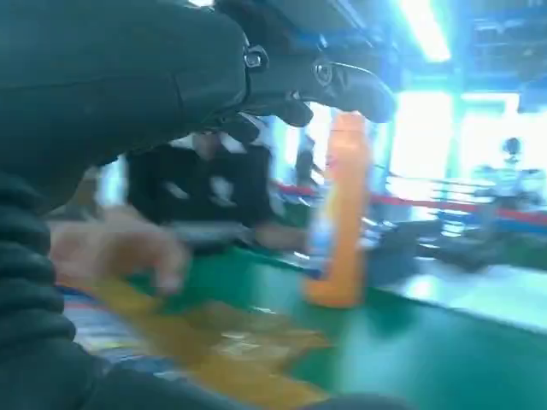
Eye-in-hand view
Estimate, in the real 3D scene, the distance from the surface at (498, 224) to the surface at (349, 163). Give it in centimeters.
166.0 centimeters

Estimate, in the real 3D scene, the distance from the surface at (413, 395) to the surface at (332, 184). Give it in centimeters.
25.1 centimeters

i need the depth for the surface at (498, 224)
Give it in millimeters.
1734 millimeters

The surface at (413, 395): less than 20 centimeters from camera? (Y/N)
N

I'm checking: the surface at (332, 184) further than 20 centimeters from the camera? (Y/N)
Y

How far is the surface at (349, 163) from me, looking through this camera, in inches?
17.6 inches

